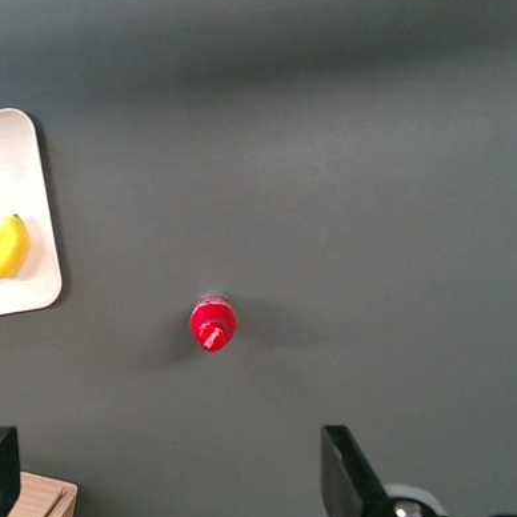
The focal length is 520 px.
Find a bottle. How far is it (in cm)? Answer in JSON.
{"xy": [212, 317], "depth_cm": 58.8}
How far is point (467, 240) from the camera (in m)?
0.662
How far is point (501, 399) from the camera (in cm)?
66.9
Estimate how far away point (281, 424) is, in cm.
67.9
